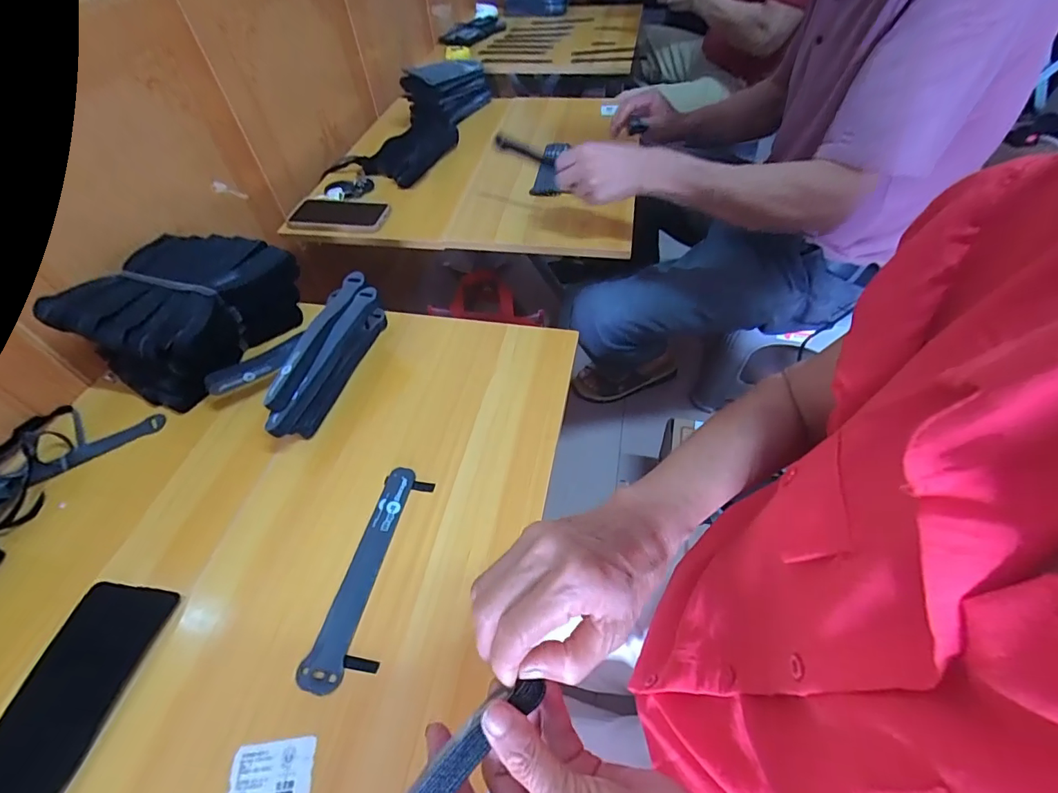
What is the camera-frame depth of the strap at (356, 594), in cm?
41.9
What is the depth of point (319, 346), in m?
0.506
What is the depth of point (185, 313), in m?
0.522
